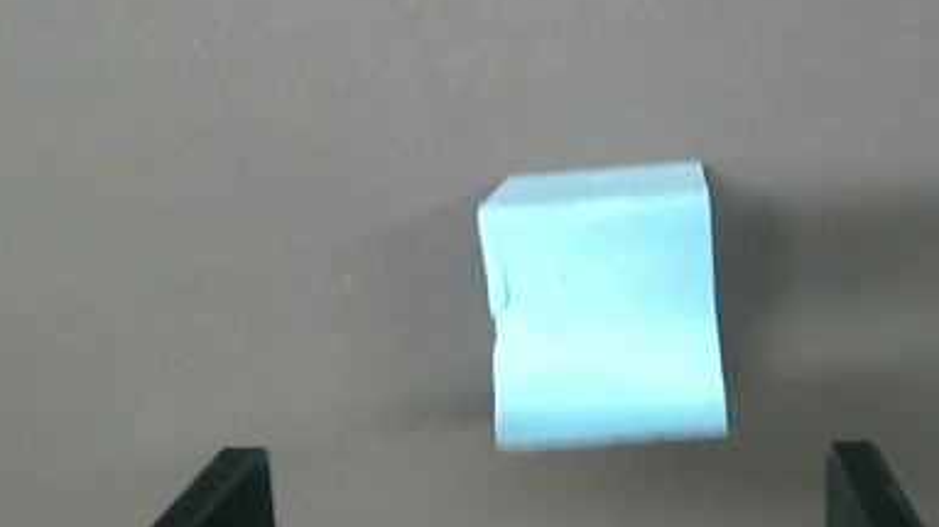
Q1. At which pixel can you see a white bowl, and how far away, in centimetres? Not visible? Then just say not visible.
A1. not visible

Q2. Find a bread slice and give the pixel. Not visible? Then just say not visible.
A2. not visible

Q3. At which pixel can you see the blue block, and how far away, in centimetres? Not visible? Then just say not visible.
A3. (601, 337), 22.5 centimeters

